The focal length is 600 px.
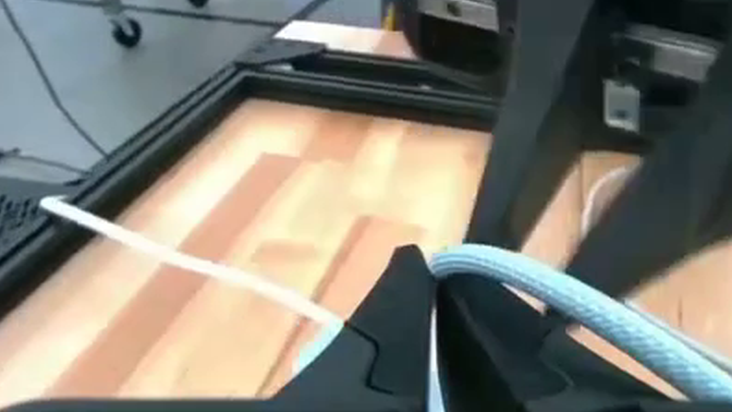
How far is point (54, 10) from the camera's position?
297.3 centimetres

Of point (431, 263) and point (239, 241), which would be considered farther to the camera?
point (239, 241)

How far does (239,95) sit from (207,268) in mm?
208

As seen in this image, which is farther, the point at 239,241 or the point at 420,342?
the point at 239,241

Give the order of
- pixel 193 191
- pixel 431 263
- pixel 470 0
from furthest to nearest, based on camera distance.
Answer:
pixel 193 191 > pixel 470 0 > pixel 431 263

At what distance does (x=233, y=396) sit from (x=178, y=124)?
0.228 meters

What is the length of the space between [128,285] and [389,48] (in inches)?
13.03

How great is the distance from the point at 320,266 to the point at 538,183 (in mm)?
214

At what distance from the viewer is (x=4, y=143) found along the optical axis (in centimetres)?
195.6

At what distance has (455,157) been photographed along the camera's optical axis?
425 millimetres

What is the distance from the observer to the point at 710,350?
0.285m

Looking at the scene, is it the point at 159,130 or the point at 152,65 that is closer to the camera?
the point at 159,130

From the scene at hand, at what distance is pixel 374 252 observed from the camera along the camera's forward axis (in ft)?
1.130

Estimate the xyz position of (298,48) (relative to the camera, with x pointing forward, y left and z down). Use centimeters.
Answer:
(53.1, 6.0, -14.1)

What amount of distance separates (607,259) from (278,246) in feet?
0.820

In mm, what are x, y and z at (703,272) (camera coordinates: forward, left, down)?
(327, -186, 37)

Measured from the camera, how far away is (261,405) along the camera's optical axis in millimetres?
36

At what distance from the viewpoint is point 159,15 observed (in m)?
2.895

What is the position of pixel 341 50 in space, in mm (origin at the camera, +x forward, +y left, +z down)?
(533, 22, -140)

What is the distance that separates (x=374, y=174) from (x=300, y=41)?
0.656ft

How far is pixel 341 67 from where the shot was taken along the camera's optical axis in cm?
51.4

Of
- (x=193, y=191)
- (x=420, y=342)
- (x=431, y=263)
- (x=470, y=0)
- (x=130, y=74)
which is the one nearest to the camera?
(x=420, y=342)

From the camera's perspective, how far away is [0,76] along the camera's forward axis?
236.2 centimetres
